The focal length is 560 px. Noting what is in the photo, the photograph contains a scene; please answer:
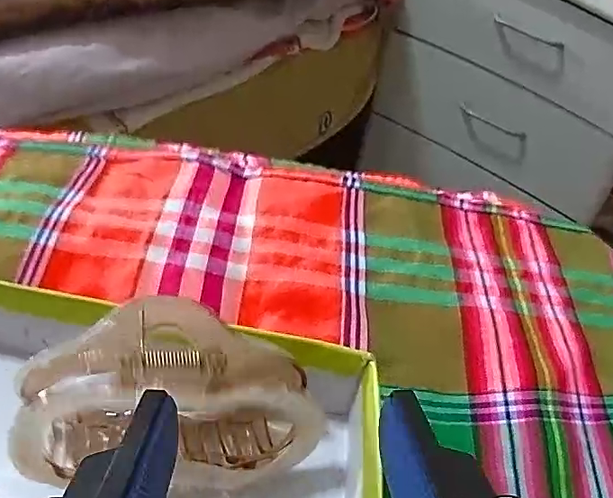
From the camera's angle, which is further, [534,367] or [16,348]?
[534,367]

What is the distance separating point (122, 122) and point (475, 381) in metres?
0.452

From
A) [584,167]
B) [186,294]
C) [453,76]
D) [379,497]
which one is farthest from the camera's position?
[453,76]

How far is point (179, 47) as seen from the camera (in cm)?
52.3

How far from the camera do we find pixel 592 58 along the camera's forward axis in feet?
2.000

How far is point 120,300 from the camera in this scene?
0.205m

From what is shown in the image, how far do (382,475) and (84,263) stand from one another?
0.145 meters

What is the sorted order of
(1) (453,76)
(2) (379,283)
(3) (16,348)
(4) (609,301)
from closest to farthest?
(3) (16,348) < (2) (379,283) < (4) (609,301) < (1) (453,76)

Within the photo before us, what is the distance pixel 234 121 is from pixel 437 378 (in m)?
0.514

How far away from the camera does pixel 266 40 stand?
0.612 metres

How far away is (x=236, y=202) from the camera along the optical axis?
259 mm

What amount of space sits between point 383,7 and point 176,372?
746mm

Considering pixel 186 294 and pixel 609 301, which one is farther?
pixel 609 301

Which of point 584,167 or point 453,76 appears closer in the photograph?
point 584,167

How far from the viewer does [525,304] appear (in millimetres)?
243

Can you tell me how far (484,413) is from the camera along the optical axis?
19.8 cm

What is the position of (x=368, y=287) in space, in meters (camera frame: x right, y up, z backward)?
(0.027, -0.016, -0.235)

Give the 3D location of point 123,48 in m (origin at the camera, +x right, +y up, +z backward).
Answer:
(-0.170, 0.191, -0.479)

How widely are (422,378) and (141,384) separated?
0.368ft

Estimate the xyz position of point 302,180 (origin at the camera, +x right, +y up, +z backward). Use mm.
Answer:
(-2, 34, -277)

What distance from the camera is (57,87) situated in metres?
0.446

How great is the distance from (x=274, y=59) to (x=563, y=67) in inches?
14.74

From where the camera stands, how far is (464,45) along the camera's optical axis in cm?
70.8
